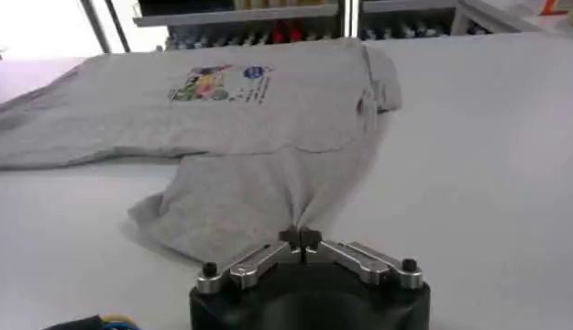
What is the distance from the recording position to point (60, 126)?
0.42 meters

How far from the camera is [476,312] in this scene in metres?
0.18

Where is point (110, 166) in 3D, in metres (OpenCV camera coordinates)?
(-0.196, 0.002, 0.341)

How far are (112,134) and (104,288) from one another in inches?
9.04

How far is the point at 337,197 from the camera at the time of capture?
0.872ft

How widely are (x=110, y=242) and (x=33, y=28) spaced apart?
8.661 ft

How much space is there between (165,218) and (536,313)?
10.64 inches

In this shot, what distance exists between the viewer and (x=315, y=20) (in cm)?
140.6

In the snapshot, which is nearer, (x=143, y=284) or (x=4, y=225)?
(x=143, y=284)

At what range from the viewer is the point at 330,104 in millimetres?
402

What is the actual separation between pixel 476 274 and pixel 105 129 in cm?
43.2

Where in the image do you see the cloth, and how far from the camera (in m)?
(262,136), 0.356 m

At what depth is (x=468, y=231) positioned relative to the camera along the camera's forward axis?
22.2 centimetres

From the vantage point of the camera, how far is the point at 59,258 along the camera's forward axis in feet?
0.80

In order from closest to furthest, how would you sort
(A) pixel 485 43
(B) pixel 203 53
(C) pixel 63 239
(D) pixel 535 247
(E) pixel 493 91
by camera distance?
(D) pixel 535 247, (C) pixel 63 239, (E) pixel 493 91, (A) pixel 485 43, (B) pixel 203 53

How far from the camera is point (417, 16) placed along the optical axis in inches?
53.04

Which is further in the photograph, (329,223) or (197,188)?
(197,188)

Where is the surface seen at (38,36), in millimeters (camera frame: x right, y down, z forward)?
(-1723, -892, 2147)
